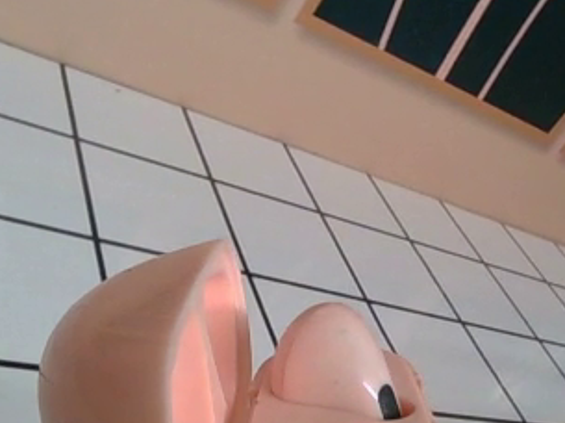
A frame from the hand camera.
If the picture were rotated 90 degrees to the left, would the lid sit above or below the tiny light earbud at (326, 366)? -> below
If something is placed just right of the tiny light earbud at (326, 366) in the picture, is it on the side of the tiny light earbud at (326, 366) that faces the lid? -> no
